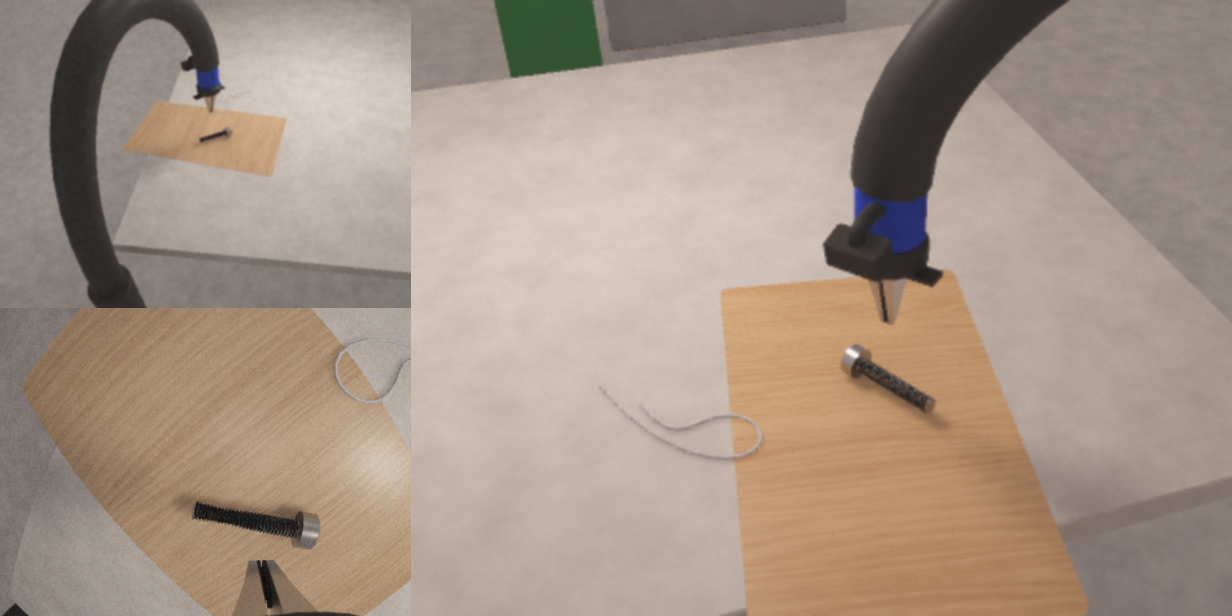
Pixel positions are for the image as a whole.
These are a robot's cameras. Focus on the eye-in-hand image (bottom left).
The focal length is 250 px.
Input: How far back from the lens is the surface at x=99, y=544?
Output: 0.235 meters.
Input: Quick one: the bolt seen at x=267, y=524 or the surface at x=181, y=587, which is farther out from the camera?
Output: The surface at x=181, y=587.
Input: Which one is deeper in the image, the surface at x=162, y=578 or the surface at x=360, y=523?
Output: The surface at x=162, y=578.
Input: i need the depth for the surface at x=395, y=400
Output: 0.173 meters.
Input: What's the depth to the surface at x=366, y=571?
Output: 0.200 meters.
